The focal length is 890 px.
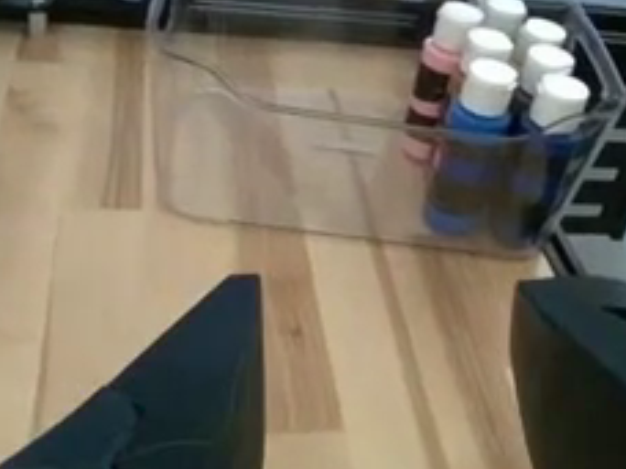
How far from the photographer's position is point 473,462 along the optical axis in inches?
15.70

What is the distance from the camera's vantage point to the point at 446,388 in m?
0.430

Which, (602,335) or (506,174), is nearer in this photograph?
(602,335)

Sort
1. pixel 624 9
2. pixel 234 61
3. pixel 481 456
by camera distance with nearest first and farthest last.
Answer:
pixel 481 456, pixel 234 61, pixel 624 9

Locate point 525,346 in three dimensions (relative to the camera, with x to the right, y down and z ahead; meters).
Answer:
(0.024, 0.013, 0.101)

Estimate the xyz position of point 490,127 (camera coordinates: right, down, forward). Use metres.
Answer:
(0.096, -0.058, 0.476)

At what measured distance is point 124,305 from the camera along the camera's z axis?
1.443ft

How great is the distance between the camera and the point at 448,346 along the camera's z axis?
17.77 inches

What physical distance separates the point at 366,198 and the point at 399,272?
4.5 centimetres

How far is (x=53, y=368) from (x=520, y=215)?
0.256 meters

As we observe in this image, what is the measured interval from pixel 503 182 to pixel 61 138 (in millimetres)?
264

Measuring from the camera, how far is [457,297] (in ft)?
1.581

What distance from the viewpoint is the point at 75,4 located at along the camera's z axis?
0.642 meters

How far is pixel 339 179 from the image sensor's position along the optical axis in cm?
48.0

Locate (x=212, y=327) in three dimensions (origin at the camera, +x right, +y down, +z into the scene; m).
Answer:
(-0.010, 0.009, 0.091)

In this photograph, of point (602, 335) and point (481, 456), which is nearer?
point (602, 335)

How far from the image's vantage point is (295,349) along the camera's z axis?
1.425 feet

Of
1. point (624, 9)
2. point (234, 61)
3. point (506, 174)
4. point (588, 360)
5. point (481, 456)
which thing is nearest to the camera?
point (588, 360)

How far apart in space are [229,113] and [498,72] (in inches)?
5.69

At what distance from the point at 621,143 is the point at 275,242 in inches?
16.36

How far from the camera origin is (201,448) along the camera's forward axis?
65 millimetres
